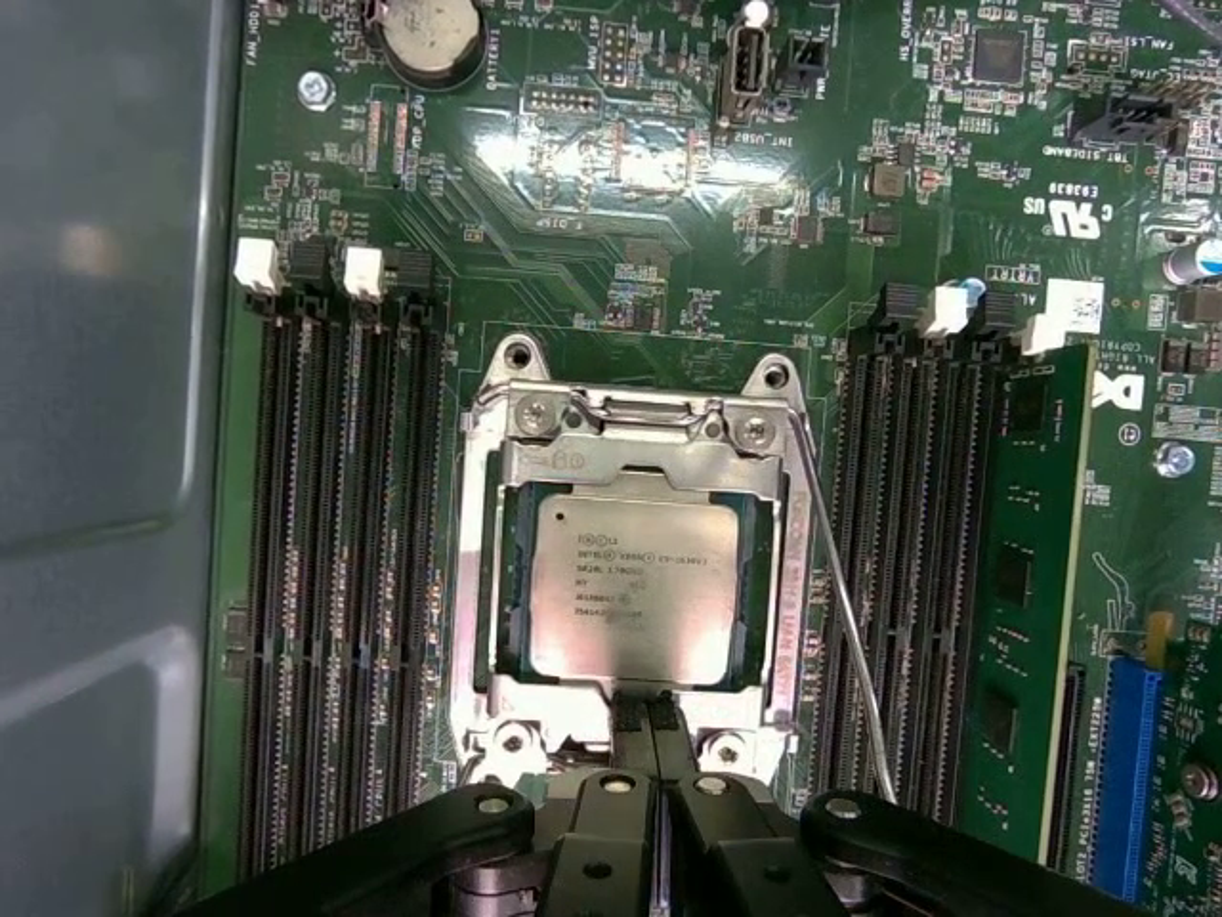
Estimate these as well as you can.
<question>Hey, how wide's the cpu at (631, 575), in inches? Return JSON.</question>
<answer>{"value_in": 1.7}</answer>
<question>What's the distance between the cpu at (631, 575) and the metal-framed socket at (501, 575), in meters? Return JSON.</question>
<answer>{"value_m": 0.028}</answer>
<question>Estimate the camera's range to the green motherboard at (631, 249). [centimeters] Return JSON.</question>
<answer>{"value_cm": 16.5}</answer>
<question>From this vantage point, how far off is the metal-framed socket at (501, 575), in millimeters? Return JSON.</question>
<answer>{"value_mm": 164}</answer>
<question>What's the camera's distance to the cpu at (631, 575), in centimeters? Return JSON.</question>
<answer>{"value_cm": 16.0}</answer>
